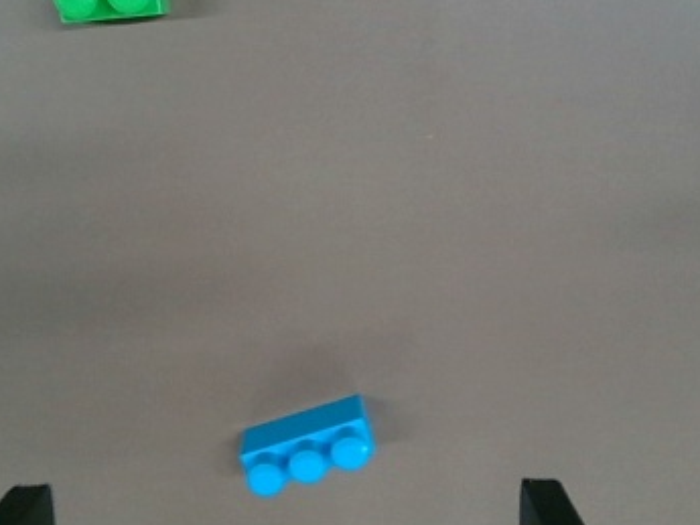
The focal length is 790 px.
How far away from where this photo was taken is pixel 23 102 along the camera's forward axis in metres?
0.527

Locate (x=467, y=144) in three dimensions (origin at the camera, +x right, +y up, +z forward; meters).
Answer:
(0.084, 0.084, 0.556)

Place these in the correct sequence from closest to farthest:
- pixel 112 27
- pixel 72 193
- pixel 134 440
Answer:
pixel 112 27
pixel 72 193
pixel 134 440

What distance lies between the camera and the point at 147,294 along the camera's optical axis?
0.578 m

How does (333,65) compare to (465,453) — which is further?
(465,453)

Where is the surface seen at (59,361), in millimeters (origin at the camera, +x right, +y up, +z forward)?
(-216, -73, 590)

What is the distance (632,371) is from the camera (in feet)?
2.044

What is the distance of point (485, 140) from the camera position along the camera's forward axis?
55.6 centimetres

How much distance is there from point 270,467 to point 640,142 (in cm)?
35.3

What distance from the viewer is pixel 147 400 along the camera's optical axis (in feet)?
1.985

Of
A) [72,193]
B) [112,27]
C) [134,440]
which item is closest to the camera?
[112,27]

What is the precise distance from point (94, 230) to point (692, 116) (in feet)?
1.434

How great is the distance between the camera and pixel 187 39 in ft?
1.710

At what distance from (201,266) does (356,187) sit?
12.6cm

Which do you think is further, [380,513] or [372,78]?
[380,513]

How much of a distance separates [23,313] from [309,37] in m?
0.289

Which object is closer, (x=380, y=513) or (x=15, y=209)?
(x=15, y=209)

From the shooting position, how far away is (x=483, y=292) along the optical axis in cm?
59.4

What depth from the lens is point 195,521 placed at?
25.29 inches

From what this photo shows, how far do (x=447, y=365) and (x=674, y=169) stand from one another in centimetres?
22.3

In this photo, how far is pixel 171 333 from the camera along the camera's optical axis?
1.931 feet

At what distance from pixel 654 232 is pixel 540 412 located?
0.165m

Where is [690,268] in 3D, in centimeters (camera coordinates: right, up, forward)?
(25.8, -0.4, 59.8)
